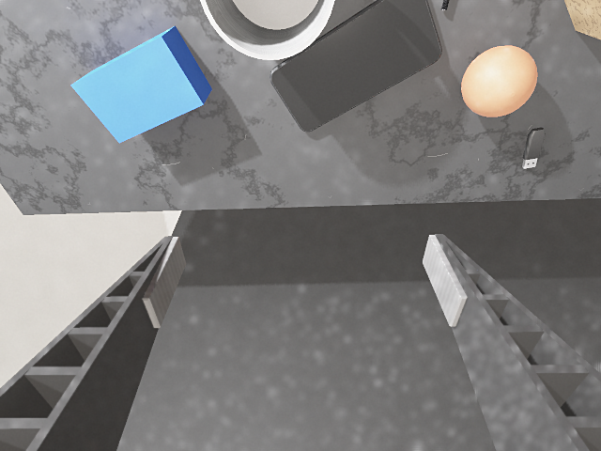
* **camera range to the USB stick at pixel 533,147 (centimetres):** 36
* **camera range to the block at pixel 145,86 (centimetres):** 29
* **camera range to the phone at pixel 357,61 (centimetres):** 31
